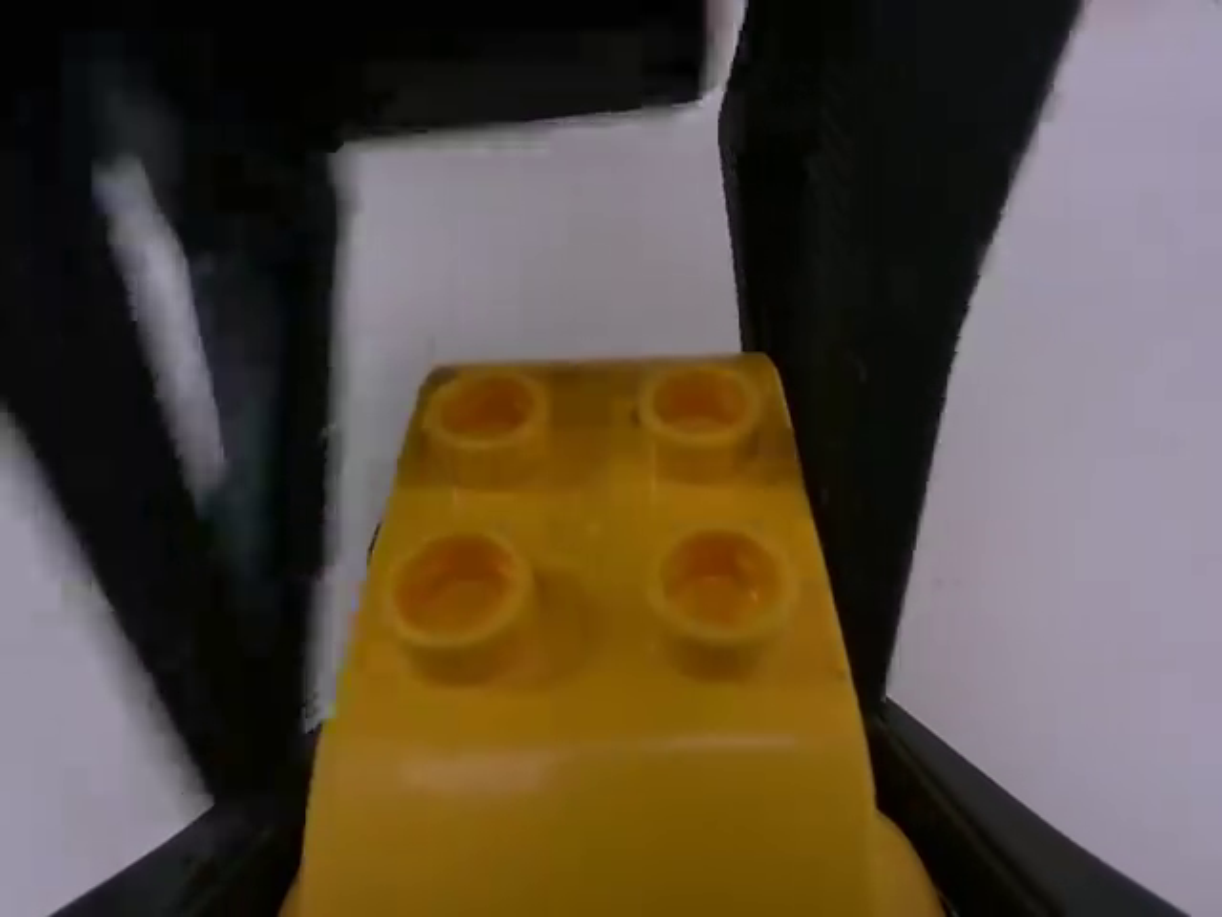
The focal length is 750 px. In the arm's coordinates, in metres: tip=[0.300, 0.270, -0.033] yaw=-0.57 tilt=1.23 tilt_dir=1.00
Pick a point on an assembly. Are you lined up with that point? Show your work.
Assembly: pixel (583, 633)
Spot straight below the gripper: (618, 742)
Gap right in the image ≈ -0.003 m
Gap up in the image ≈ -0.008 m (as if seen from straight overhead; perspective puts the point's pixel above the landing spot)
Image right, in the arm's axes = (cos(yaw), sin(yaw)) = (cos(-0.57), sin(-0.57)) = (0.842, -0.540)
Image up, in the arm's axes = (-sin(yaw), cos(yaw)) = (0.540, 0.842)
Move = gap right · image right + gap up · image up = -0.003 · (0.842, -0.540) + (-0.008) · (0.540, 0.842) = (-0.007, -0.005) m
New position = tip + move = (0.300, 0.270) + (-0.007, -0.005) = (0.293, 0.265) m
Distance to move = √((-0.007)² + (-0.005)²) = 0.009 m
Lined up (within 0.02 m)? 0.009 < 0.02, so yes
